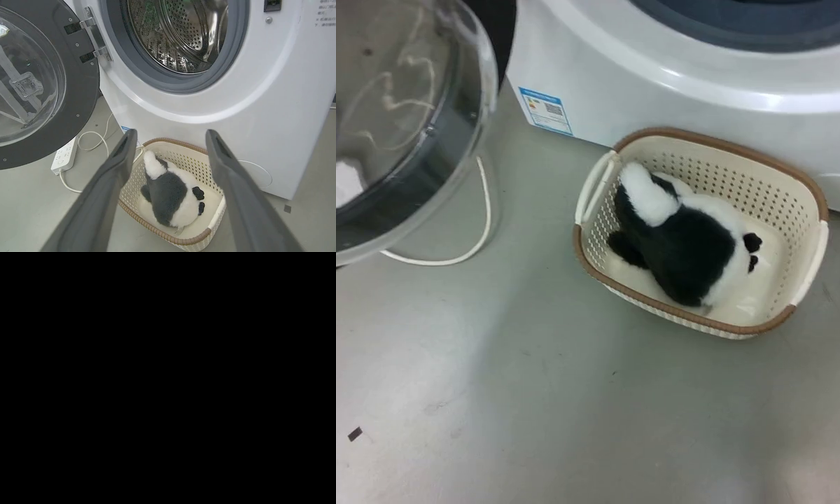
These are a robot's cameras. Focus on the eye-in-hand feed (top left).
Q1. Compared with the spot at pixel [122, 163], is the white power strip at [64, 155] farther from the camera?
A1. Yes.

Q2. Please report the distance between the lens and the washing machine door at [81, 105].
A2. About 49.2 centimeters.

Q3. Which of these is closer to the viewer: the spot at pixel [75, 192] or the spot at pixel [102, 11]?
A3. The spot at pixel [102, 11].

